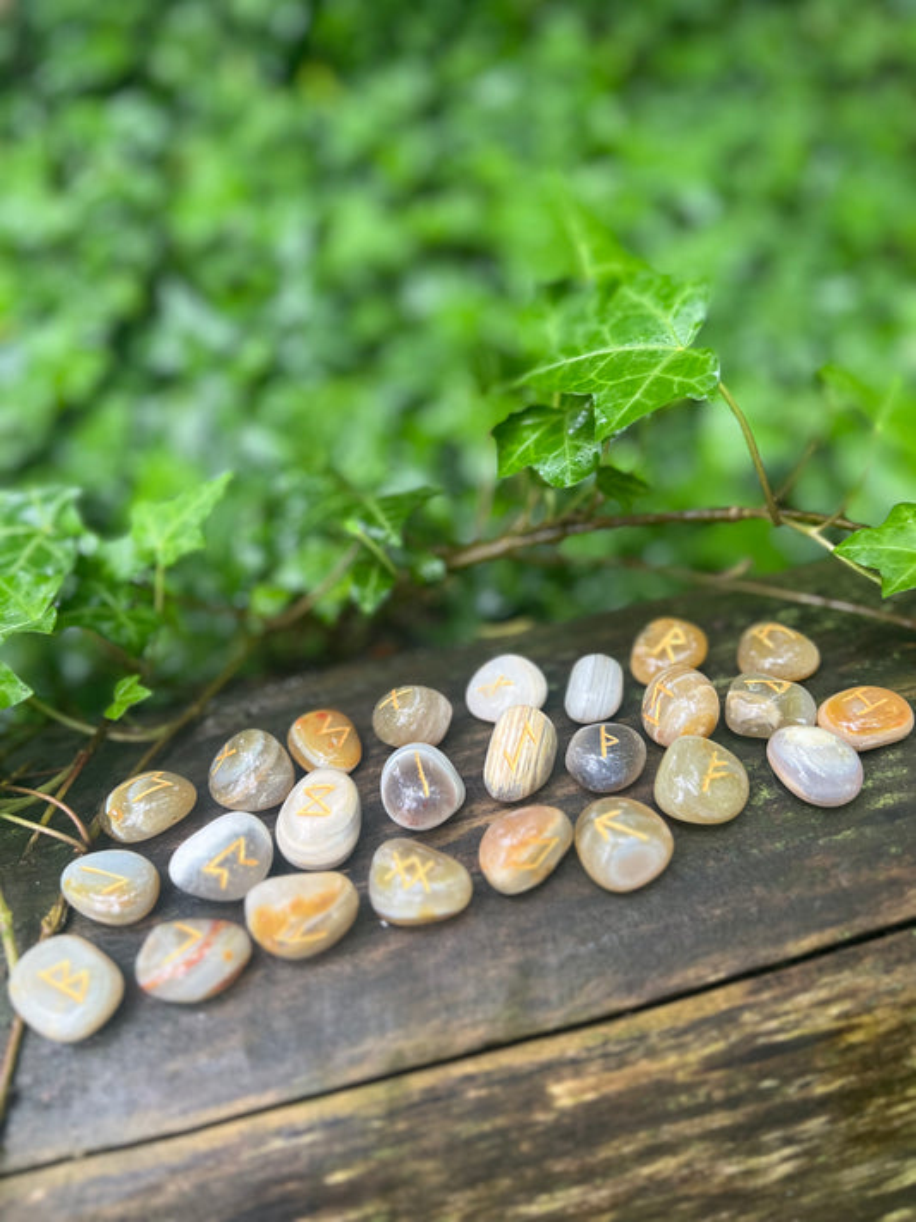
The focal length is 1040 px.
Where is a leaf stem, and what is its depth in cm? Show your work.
Position in the image: (753, 454)
Opposite edges: (722, 382), (779, 525)
Size in the image = √((779 - 722)² + (525 - 382)²) = 154 px
Physical size ≈ 3.5 cm
Depth = focal length × physical size / size in the image = 1040 × 3.5 / 154 = 23.6 cm
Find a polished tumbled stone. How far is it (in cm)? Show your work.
Position in the image: (191, 959)
Opposite edges: (136, 973), (250, 942)
Size in the image = √((250 - 136)² + (973 - 942)²) = 118 px
Physical size ≈ 2.2 cm
Depth = focal length × physical size / size in the image = 1040 × 2.2 / 118 = 19.4 cm
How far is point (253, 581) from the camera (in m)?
0.313
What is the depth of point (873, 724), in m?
0.220
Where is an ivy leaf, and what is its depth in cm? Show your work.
Position in the image: (629, 349)
Opposite edges: (521, 380), (702, 323)
Size in the image = √((702 - 521)² + (380 - 323)²) = 190 px
Physical size ≈ 4.2 cm
Depth = focal length × physical size / size in the image = 1040 × 4.2 / 190 = 23.0 cm
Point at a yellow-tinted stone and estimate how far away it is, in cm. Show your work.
Position in the image: (622, 843)
Opposite edges: (580, 817), (664, 868)
Size in the image = √((664 - 580)² + (868 - 817)²) = 98 px
Physical size ≈ 1.9 cm
Depth = focal length × physical size / size in the image = 1040 × 1.9 / 98 = 20.2 cm
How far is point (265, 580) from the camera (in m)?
0.311
